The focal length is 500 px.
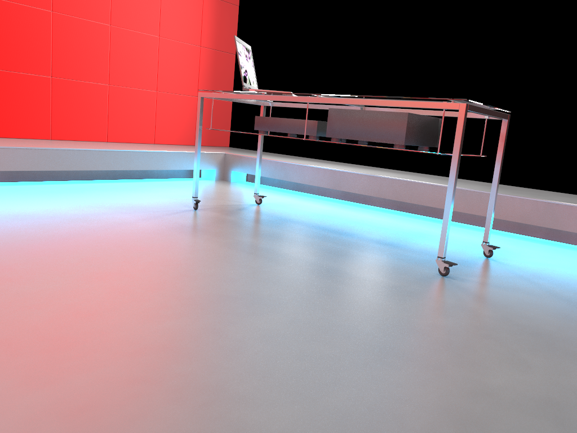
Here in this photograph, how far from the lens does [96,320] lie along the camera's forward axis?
1.27 m

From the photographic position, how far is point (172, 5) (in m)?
4.73

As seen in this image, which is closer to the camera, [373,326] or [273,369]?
[273,369]

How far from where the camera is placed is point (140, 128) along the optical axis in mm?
4706

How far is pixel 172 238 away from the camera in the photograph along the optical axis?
2.21 meters

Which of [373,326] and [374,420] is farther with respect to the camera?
[373,326]

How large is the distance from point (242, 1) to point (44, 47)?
2.21 metres

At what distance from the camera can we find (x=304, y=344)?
1243 millimetres

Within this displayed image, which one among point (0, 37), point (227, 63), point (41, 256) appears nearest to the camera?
point (41, 256)

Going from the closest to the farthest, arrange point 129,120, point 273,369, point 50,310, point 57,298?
point 273,369 → point 50,310 → point 57,298 → point 129,120

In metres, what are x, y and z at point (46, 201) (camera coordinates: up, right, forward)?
(0.08, -1.35, 2.78)

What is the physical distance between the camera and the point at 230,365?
110 centimetres

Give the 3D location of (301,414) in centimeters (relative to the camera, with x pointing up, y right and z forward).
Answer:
(-37, 2, 94)

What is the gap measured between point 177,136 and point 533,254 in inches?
141

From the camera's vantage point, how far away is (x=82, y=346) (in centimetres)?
112

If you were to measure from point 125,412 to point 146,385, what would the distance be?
0.32 feet

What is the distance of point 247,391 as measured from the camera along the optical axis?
999 millimetres

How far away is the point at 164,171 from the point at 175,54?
1321 millimetres

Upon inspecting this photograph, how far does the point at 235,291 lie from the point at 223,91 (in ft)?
4.83

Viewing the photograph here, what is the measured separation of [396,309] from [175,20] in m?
4.14

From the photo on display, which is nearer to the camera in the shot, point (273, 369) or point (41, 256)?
point (273, 369)

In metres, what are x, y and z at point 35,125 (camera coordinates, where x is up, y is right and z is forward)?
(0.72, -2.02, 3.98)

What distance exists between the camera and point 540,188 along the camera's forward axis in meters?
3.59
